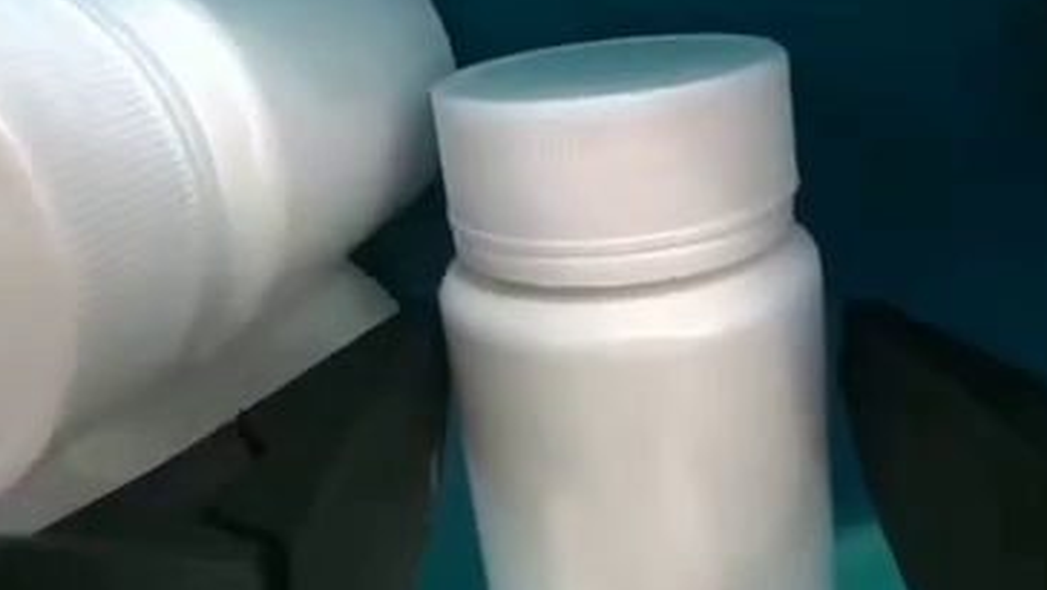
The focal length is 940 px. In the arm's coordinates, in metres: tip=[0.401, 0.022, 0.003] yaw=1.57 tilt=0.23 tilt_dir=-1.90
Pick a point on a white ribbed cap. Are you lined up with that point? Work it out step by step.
White ribbed cap: at (614, 139)
Going straight down, the gripper lands at: (669, 347)
Offset right in the image ≈ -0.003 m
Offset up in the image ≈ 0.029 m
Image right, in the arm's axes = (cos(yaw), sin(yaw)) = (cos(1.57), sin(1.57)) = (0.001, 1.000)
Image up, in the arm's axes = (-sin(yaw), cos(yaw)) = (-1.000, 0.001)
Move = offset right × image right + offset up × image up = -0.003 × (0.001, 1.000) + 0.029 × (-1.000, 0.001) = (-0.029, -0.003) m
Goal = tip + move = (0.401, 0.022) + (-0.029, -0.003) = (0.372, 0.019) m
Distance to move = √((-0.029)² + (-0.003)²) = 0.029 m
Lined up (within 0.02 m)? 0.029 ≥ 0.02, so no
